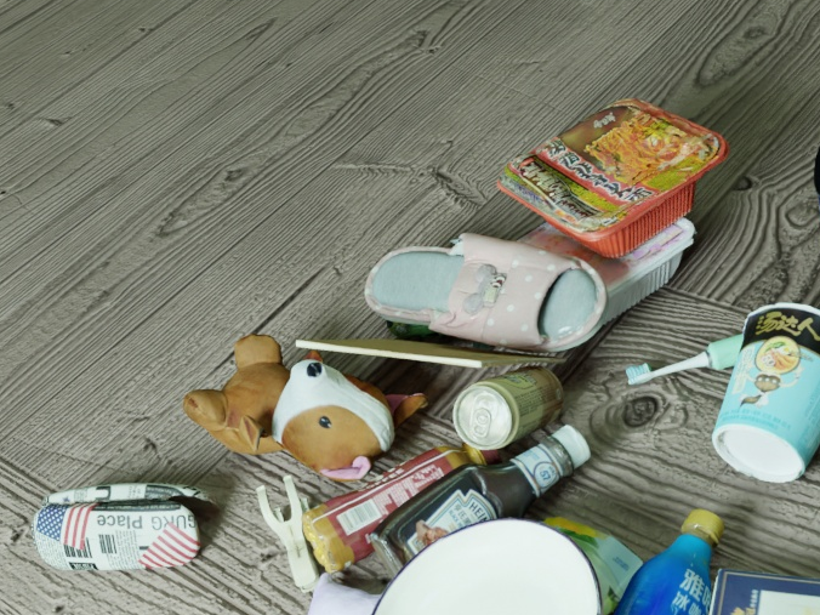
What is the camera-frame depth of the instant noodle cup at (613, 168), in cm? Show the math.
Edges: (499, 187), (728, 145)
Physical size across the view ~ 22.8 cm
Size in the image = sqrt((728 - 499)**2 + (187 - 145)**2) = 233 px
Focal length ~ 1110 px
Distance = focal length * physical size / size in the image = 1110 * 22.8 / 233 = 108.6 cm
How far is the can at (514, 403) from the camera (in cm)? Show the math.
Edges: (456, 433), (559, 381)
Physical size across the view ~ 10.1 cm
Size in the image = sqrt((559 - 456)**2 + (433 - 381)**2) = 115 px
Distance = focal length * physical size / size in the image = 1110 * 10.1 / 115 = 97.5 cm
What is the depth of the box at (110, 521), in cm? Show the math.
Edges: (32, 526), (198, 526)
Physical size across the view ~ 15.1 cm
Size in the image = 198 - 32 = 166 px
Distance = focal length * physical size / size in the image = 1110 * 15.1 / 166 = 101.0 cm
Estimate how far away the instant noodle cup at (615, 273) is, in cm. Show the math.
Edges: (519, 241), (693, 241)
Physical size across the view ~ 17.5 cm
Size in the image = 693 - 519 = 174 px
Distance = focal length * physical size / size in the image = 1110 * 17.5 / 174 = 111.6 cm
